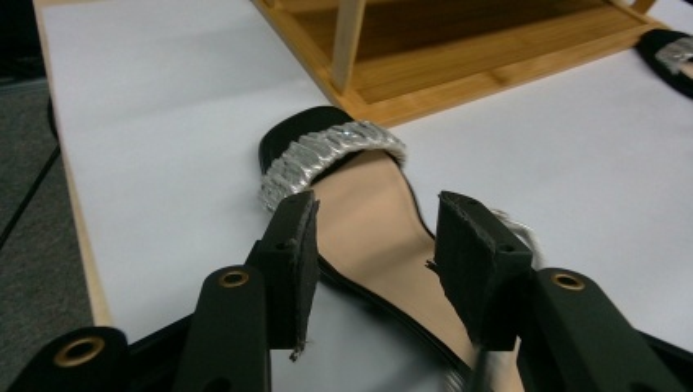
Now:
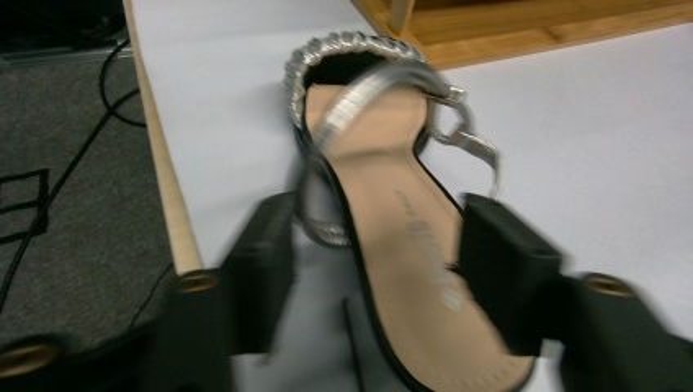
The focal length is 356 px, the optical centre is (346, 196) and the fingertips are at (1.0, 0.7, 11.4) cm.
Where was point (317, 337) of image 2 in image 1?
out of view
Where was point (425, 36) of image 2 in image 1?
[370, 91]
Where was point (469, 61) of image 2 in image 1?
[415, 115]
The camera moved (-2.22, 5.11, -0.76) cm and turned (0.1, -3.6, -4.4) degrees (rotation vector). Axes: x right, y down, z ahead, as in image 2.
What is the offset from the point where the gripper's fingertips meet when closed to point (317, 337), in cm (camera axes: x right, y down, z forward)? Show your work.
Match in image 1: out of view, so can't triangulate
Depth by eye ≈ 16.1 cm
Right of the camera = (x − centre x) × depth ÷ focal length = (317 − 346) × 16.1 ÷ 356 = -1.3 cm
Down from the camera = (y − centre y) × depth ÷ focal length = (337 − 196) × 16.1 ÷ 356 = 6.4 cm
Offset = (right, down, depth) − fingertips = (-1.3, 6.4, 16.1) − (1.0, 0.7, 11.4) = (-2.3, 5.7, 4.7) cm
If I closed now, would that point be between the fingertips? no
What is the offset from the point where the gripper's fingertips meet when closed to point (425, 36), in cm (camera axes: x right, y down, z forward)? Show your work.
Match in image 1: (370, 91)
Lens distortion: small
Corrected for the turn = (370, 91) rotated by (-0.1, 3.6, 4.4) degrees = (401, 94)
Parallax in y = 94 − 36 = 58 px
Pixels from centre = 94 − 196 = -102 px
Depth = (focal length × move down − pixels from centre × move ahead) ÷ parallax = (356 × 5.11 − (-102) × (-0.76)) ÷ 58 = (1819.16 − 77.52) ÷ 58 = 1741.64 ÷ 58 = 30.0 cm
Right of the camera = (x − centre x) × depth ÷ focal length = (425 − 346) × 30.0 ÷ 356 = 6.7 cm
Down from the camera = (y − centre y) × depth ÷ focal length = (36 − 196) × 30.0 ÷ 356 = -13.5 cm
Offset = (right, down, depth) − fingertips = (6.7, -13.5, 30.0) − (1.0, 0.7, 11.4) = (5.7, -14.2, 18.6) cm
If I closed now, would that point be between the fingertips? no
